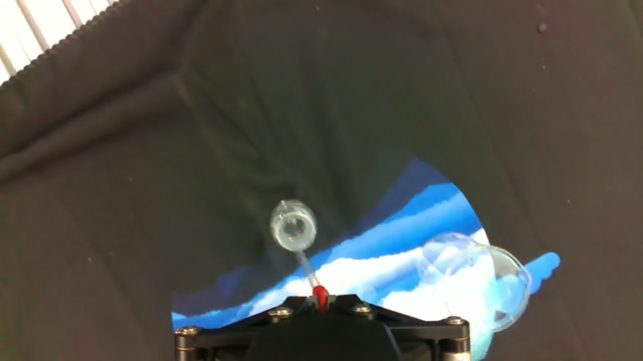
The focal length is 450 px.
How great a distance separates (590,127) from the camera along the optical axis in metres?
0.525

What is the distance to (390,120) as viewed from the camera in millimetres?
498

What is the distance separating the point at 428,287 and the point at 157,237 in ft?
0.995

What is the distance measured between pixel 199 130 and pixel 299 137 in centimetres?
10.5

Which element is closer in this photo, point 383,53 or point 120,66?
point 120,66

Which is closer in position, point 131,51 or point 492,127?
point 131,51

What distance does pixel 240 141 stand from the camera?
0.480 m

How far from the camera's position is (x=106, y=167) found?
1.529ft

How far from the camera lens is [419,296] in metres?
0.518

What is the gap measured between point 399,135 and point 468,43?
12.7cm

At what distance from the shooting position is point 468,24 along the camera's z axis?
19.65 inches

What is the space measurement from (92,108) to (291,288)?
276 mm

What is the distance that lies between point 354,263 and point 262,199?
0.124 m

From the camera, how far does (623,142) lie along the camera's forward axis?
53.1 cm

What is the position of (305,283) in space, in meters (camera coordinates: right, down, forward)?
(-0.022, 0.106, 0.500)

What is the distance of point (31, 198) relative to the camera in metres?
0.460

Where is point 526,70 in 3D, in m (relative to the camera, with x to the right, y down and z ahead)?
(0.226, -0.131, 0.511)

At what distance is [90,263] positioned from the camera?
472mm

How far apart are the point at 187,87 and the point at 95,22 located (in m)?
0.107

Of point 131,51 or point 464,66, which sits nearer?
point 131,51

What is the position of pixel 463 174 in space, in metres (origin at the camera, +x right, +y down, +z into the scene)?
(0.156, -0.014, 0.512)
